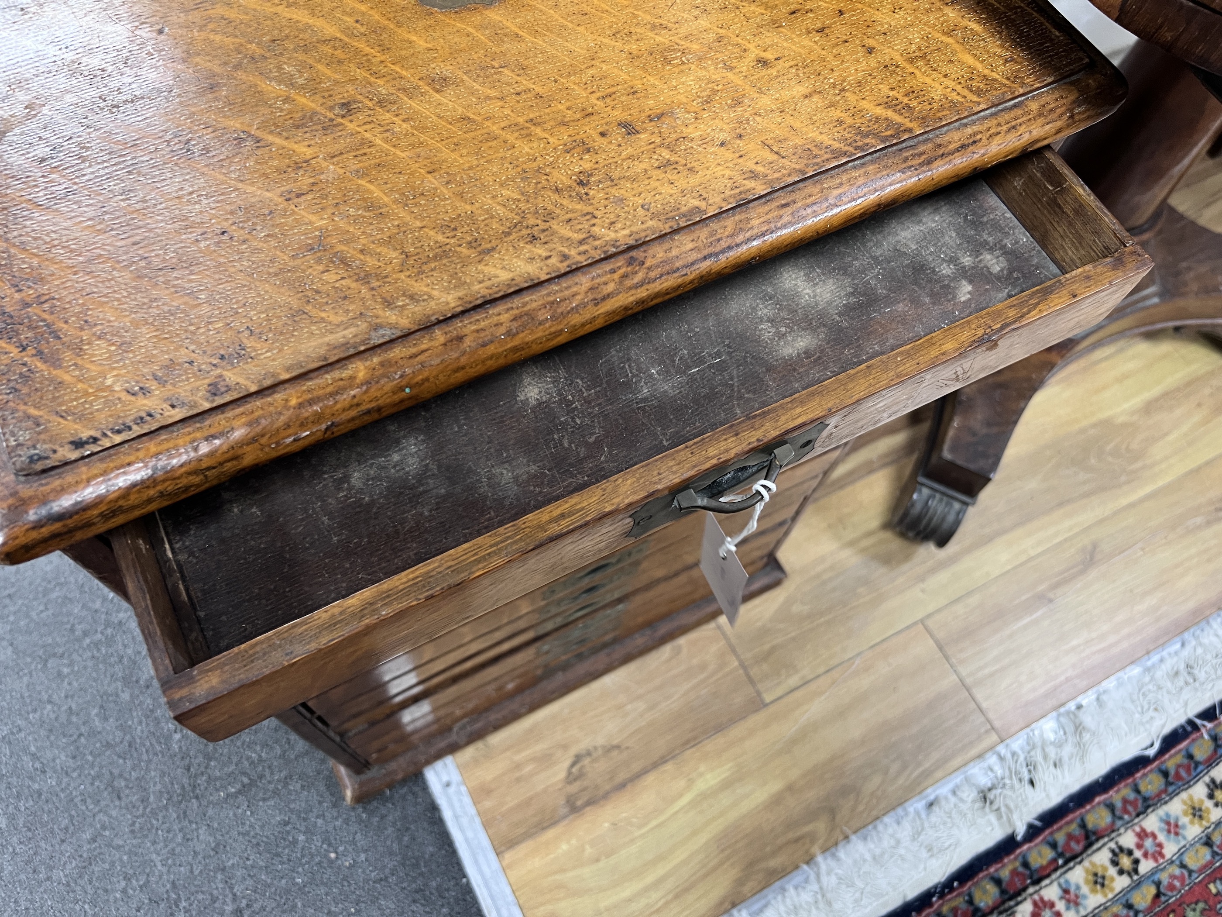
Q1. Is the white string tie @ (x=755, y=515) nearer than 25 cm to the camera or not?
A1. no

Q2. Tell me if the paper price tag @ (x=722, y=570) is nearer to the camera than 20 cm.
A2. no

Q3. Compute the depth of the drawer front panel @ (x=607, y=504) in camera coordinates. Give it in cm.
A3. about 42.1 cm

Q4. dist the drawer front panel @ (x=607, y=504) to the paper price tag @ (x=722, y=570)? Give it in cm.
A4. about 11.1 cm

Q5. What's the depth of the spot at pixel (x=190, y=43) in this frame? Give it in cm.
A5. about 47.7 cm

Q6. At what distance from the camera does the spot at pixel (x=475, y=74) appear? Give it in cm.
A6. about 47.8 cm

